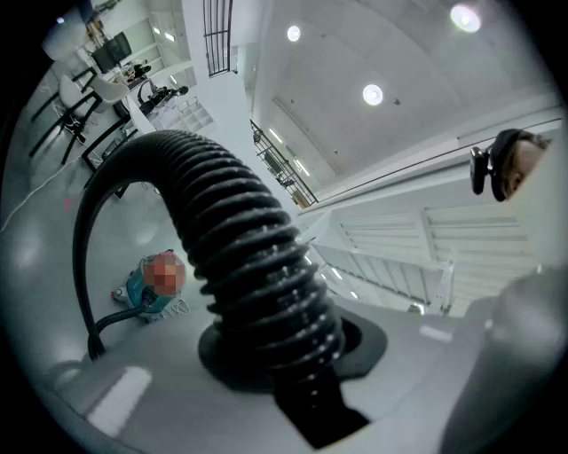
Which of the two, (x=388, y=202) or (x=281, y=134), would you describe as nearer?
(x=388, y=202)

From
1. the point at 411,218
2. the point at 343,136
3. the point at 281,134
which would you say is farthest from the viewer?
the point at 281,134

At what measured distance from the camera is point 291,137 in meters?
7.33

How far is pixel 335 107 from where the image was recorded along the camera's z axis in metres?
4.13

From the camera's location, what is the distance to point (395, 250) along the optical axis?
7.253ft

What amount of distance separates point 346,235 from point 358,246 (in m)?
0.44

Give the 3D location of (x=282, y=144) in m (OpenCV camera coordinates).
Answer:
(-0.372, -5.462, 8.161)

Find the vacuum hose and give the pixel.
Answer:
(240,238)

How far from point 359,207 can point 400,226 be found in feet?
2.51

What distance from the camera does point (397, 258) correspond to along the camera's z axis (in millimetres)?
817

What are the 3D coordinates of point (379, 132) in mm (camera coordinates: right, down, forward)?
(3177, -3277, 3558)

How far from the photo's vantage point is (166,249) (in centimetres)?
134.7

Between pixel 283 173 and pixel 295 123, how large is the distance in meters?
3.53

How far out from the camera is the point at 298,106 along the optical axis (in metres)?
5.27

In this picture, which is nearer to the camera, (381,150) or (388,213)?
(388,213)

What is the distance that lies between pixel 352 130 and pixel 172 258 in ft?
20.86

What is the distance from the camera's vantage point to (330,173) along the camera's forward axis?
708.0 cm

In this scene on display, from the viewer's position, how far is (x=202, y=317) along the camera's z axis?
107.4cm
